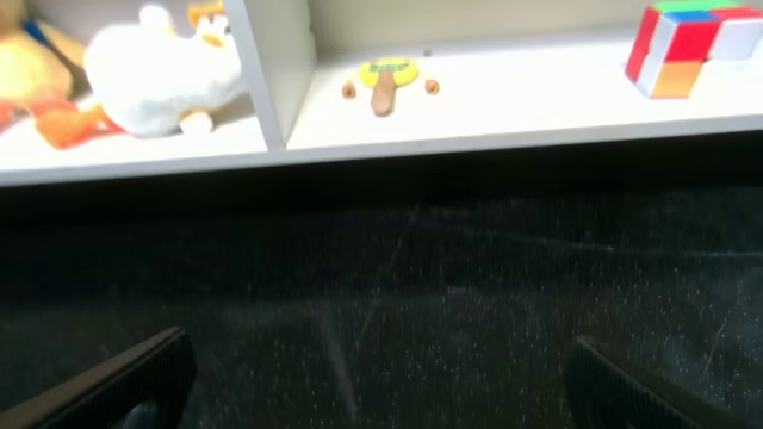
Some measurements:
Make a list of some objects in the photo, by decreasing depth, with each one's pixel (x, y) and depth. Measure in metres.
yellow brown small toy: [385, 75]; 0.310 m
orange plush toy: [33, 80]; 0.303 m
white plush toy: [146, 79]; 0.247 m
colorful puzzle cube: [674, 41]; 0.243 m

